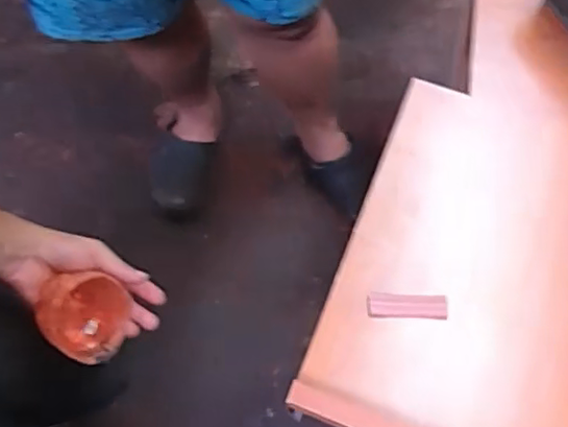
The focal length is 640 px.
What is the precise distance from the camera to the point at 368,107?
155.5 cm

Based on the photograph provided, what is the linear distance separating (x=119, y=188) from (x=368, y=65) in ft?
2.207

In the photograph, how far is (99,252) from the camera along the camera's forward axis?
634mm

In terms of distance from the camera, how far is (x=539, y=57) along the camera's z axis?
2.429ft

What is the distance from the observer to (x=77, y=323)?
0.646 m

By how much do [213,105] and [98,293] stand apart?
85.3 centimetres

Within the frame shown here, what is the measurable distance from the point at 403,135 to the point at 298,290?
68.2 cm

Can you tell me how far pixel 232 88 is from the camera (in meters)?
1.543

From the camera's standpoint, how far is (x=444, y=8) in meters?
1.603

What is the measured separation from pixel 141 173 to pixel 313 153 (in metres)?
0.389

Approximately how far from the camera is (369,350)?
59.0 cm

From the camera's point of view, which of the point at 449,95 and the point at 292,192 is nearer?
the point at 449,95

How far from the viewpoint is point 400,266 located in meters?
0.623

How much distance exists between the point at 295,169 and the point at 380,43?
17.32 inches

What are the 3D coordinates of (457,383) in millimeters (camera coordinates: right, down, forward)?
(157, 154, 581)

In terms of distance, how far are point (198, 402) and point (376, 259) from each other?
73.4 centimetres

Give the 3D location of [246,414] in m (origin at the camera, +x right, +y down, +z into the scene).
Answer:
(-0.072, 0.387, 1.229)

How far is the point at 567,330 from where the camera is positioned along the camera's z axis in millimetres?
600

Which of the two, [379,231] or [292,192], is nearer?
[379,231]

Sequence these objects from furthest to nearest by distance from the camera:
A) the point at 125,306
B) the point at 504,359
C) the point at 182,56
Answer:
the point at 182,56, the point at 125,306, the point at 504,359

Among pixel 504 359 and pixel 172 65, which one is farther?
pixel 172 65

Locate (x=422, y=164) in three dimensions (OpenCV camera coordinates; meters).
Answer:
(0.145, -0.051, 0.669)

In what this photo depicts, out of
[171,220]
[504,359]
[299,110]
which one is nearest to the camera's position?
[504,359]
